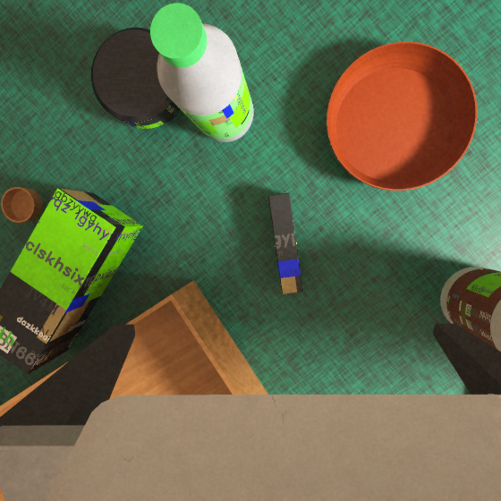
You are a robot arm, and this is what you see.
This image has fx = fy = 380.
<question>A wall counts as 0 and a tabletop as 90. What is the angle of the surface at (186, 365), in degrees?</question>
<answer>90</answer>
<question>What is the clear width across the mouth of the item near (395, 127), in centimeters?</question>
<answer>12</answer>
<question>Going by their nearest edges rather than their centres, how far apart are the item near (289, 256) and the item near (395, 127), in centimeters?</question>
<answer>5</answer>
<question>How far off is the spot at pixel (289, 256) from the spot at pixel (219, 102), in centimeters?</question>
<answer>15</answer>
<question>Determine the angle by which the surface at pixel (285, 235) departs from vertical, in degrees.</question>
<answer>90</answer>
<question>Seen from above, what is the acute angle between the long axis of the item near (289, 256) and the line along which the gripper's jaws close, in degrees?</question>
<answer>82</answer>
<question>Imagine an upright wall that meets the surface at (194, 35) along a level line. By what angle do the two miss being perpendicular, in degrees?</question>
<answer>0</answer>
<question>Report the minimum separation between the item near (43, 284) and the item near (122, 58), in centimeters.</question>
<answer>8</answer>
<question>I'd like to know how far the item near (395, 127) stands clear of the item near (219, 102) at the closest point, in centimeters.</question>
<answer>7</answer>
